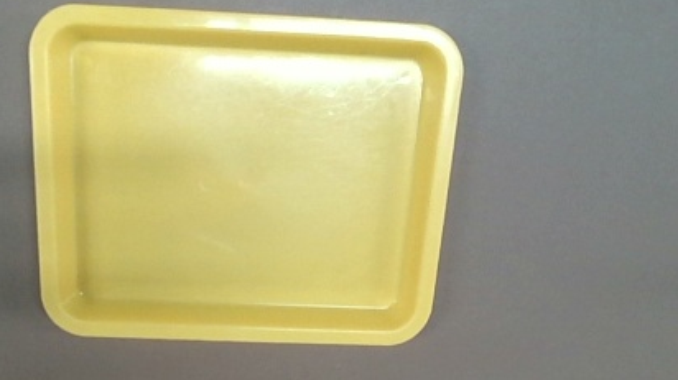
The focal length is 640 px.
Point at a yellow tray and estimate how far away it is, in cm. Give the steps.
Position in the image: (244, 171)
Opposite edges: (35, 168), (448, 185)
Apparent span = √((448 − 35)² + (185 − 168)²) = 413 px
True span ≈ 33.3 cm
Depth = focal length × true span / apparent span = 640 × 33.3 / 413 = 51.6 cm
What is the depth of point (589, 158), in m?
0.539
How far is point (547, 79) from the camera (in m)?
0.520
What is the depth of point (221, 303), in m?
0.568
